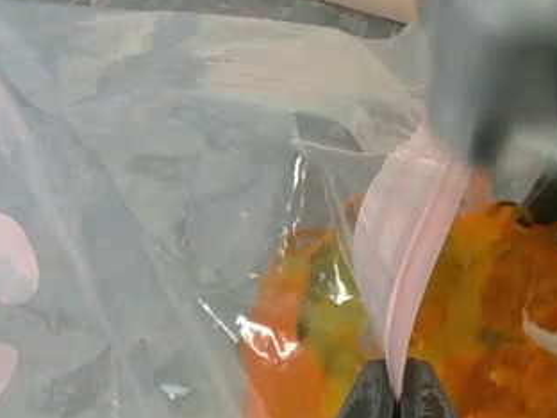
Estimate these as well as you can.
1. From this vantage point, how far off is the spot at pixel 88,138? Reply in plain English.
The spot at pixel 88,138 appears at a camera distance of 351 millimeters.
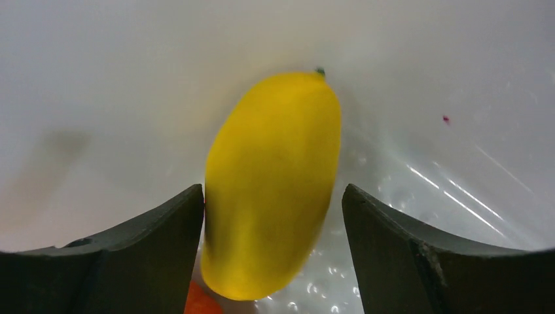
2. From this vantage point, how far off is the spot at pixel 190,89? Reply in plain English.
The spot at pixel 190,89 appears at a camera distance of 190 millimeters.
